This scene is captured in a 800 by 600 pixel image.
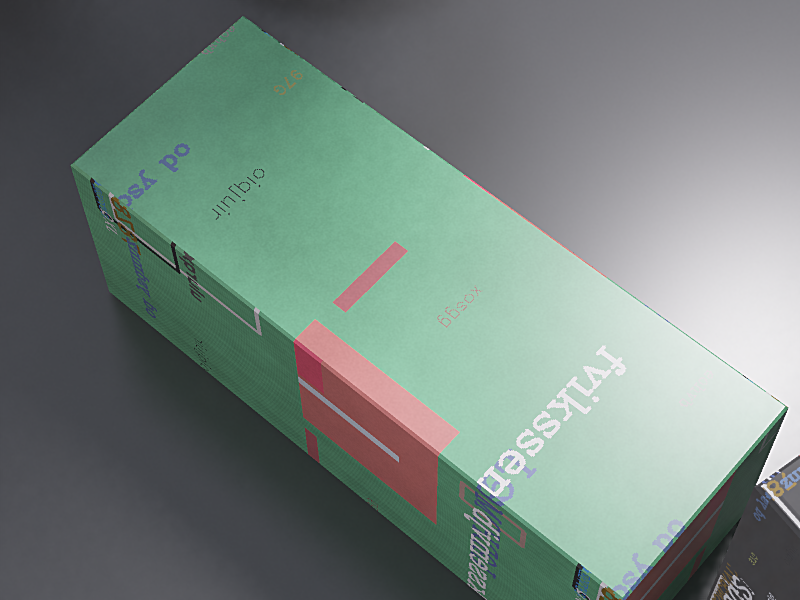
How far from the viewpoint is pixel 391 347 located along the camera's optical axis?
1.513 feet

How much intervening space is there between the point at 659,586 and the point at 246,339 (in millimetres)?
131

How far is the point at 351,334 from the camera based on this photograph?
46.3 cm

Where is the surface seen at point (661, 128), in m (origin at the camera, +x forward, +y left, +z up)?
(0.583, -0.087, 0.057)

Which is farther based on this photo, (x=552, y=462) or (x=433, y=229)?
(x=433, y=229)

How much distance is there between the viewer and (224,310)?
0.485m

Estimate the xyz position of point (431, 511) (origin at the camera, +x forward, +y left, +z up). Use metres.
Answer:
(0.481, -0.009, -0.058)

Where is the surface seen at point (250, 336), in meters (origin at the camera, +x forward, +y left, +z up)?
(0.485, 0.041, -0.010)

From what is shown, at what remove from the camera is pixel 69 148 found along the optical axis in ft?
1.907

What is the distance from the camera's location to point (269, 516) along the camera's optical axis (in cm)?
51.6

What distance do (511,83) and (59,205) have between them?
0.156 m

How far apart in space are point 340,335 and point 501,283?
0.150 ft

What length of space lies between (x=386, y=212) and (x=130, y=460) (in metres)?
0.114

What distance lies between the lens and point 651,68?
595 millimetres

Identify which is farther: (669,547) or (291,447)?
(291,447)

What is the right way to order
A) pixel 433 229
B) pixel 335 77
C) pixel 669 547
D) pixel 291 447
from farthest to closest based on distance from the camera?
pixel 335 77 > pixel 291 447 > pixel 433 229 > pixel 669 547

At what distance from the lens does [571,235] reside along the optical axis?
56.3 cm

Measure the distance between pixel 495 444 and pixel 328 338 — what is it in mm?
53

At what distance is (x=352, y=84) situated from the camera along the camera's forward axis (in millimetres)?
593

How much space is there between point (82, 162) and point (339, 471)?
116 mm

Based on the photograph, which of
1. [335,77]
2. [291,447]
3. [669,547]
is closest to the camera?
[669,547]

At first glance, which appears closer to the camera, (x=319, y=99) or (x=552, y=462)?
(x=552, y=462)

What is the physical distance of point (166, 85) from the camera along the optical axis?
50.3cm
